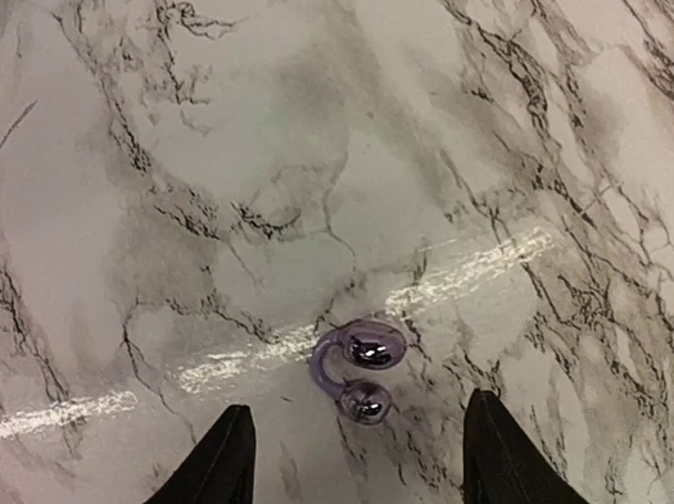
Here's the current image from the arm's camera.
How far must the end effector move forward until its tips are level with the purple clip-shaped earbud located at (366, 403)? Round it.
Roughly 2cm.
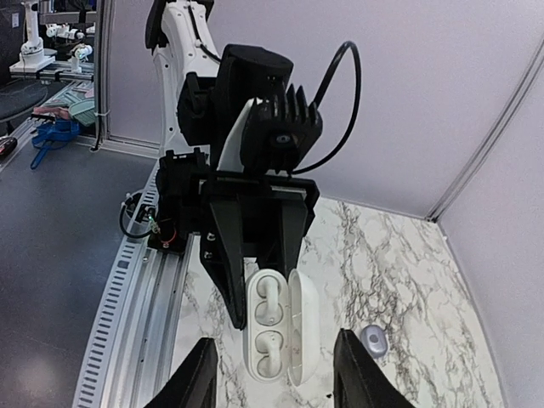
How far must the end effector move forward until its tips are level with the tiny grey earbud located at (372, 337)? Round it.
Roughly 24cm.
